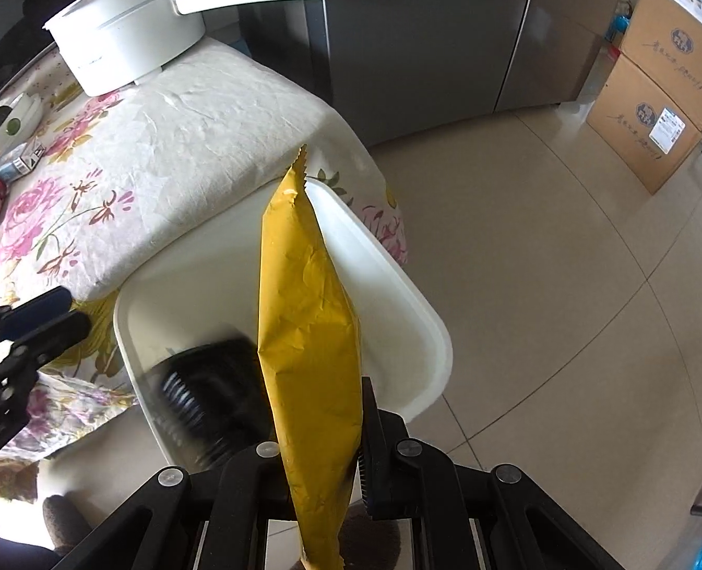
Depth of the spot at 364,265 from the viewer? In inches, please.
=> 10.6in
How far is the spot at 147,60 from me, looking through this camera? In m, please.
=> 0.288m
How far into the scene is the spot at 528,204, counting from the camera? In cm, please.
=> 57.8cm
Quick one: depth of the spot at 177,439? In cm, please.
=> 19.3cm
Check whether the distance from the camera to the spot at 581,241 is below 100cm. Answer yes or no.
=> Yes
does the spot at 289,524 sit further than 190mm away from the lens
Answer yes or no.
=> Yes
